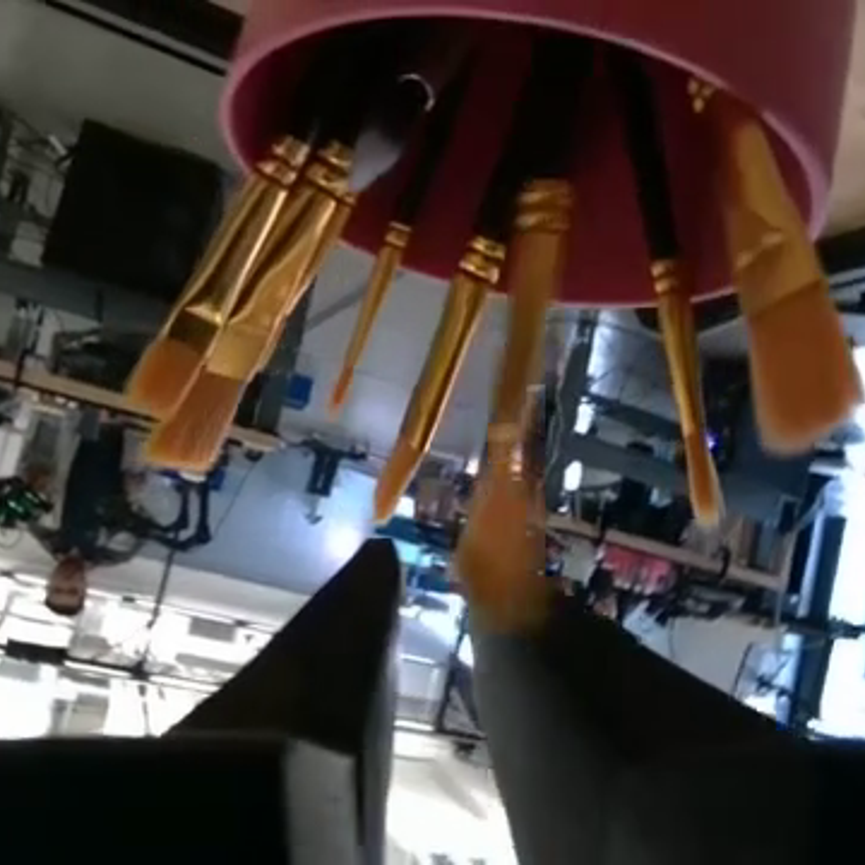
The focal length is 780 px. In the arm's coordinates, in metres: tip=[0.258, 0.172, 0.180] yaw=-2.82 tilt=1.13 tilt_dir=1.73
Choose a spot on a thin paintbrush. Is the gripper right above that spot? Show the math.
Thin paintbrush: pixel (637, 97)
Where the gripper would land: (544, 238)
Error right in the image ≈ 0.005 m
Error up in the image ≈ 0.008 m
Image right, in the arm's axes = (cos(yaw), sin(yaw)) = (cos(-2.82), sin(-2.82)) = (-0.949, -0.316)
Image up, in the arm's axes = (-sin(yaw), cos(yaw)) = (0.316, -0.949)
Move = error right * image right + error up * image up = 0.005 * (-0.949, -0.316) + 0.008 * (0.316, -0.949) = (-0.002, -0.009) m
Target = tip + move = (0.258, 0.172) + (-0.002, -0.009) = (0.256, 0.163) m
Length of the move = sqrt((-0.002)^2 + (-0.009)^2) = 0.009 m
Lined up (within 0.02 m)? 0.009 < 0.02, so yes
